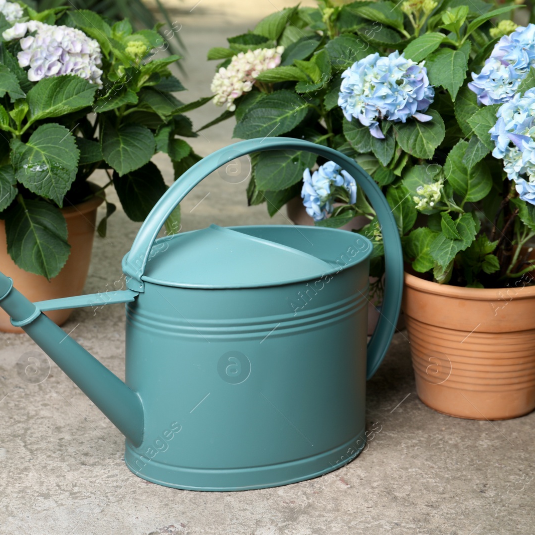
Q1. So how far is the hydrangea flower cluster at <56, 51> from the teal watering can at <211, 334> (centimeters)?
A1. 41.7

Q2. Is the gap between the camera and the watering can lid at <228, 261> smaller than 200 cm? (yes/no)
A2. Yes

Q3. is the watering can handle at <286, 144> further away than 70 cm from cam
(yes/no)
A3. Yes

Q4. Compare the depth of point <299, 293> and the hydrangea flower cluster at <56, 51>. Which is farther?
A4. hydrangea flower cluster at <56, 51>

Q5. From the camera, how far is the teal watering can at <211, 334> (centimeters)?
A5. 101.1

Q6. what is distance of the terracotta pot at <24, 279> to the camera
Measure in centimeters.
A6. 136.4

